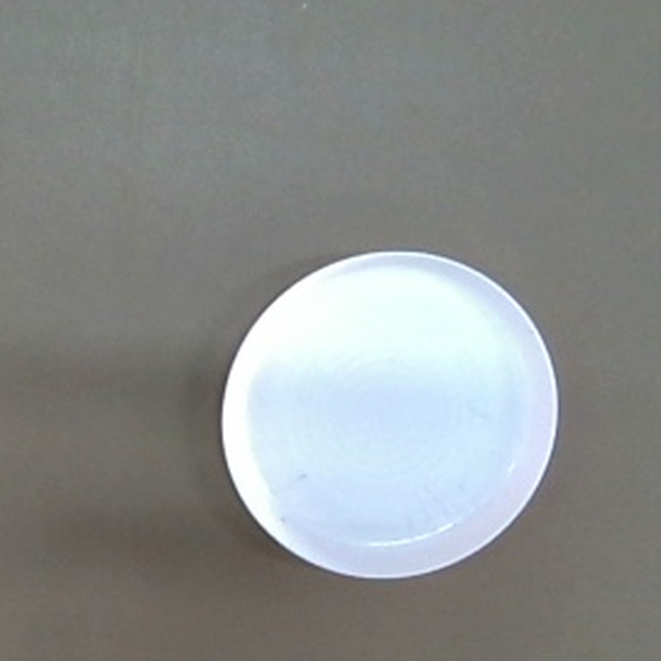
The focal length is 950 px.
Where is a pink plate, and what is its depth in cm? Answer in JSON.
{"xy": [390, 414], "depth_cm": 53.5}
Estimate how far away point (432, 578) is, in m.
0.565
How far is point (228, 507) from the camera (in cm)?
55.6
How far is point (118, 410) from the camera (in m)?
0.542
